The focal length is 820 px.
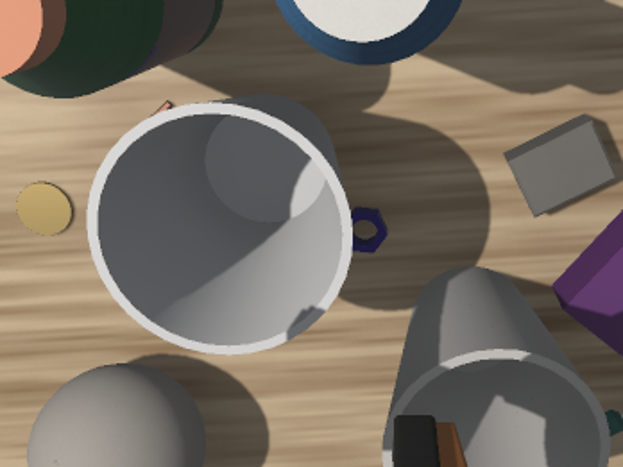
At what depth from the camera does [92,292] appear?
350mm

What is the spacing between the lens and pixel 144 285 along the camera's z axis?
0.258 m

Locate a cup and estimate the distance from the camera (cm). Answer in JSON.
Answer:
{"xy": [222, 224], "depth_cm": 31.6}

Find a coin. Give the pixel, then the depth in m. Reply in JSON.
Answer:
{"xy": [43, 208], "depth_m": 0.338}

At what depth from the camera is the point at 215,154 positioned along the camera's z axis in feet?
1.056

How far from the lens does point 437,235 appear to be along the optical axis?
1.074 ft

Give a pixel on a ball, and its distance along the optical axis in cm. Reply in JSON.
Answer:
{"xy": [117, 451], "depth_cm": 30.1}

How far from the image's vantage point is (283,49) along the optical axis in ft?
1.018

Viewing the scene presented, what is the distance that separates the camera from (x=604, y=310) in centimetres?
30.4

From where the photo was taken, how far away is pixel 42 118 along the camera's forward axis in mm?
329

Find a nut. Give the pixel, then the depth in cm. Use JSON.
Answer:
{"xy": [376, 220], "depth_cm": 31.9}

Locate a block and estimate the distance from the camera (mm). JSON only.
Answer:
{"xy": [561, 165], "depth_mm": 296}
